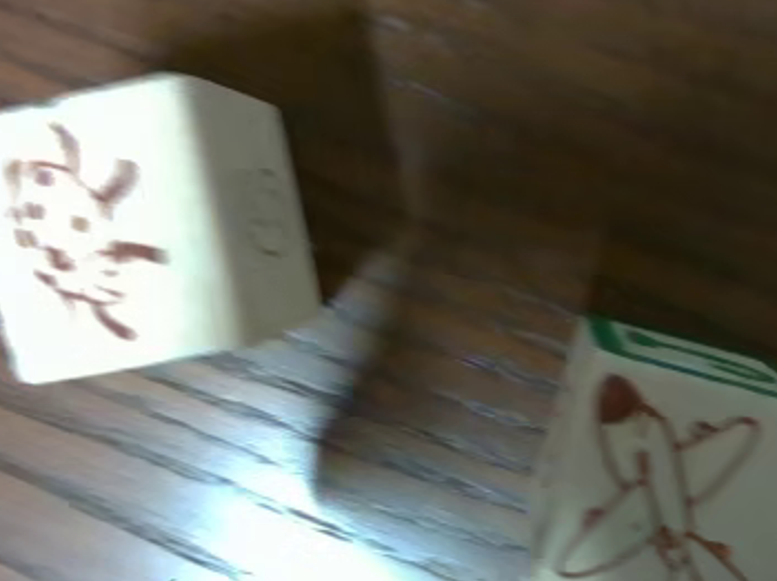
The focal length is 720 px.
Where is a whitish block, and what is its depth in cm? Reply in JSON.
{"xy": [127, 189], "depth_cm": 7.8}
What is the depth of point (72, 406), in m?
0.117
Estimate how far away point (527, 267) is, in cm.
10.7
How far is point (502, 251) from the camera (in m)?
0.107
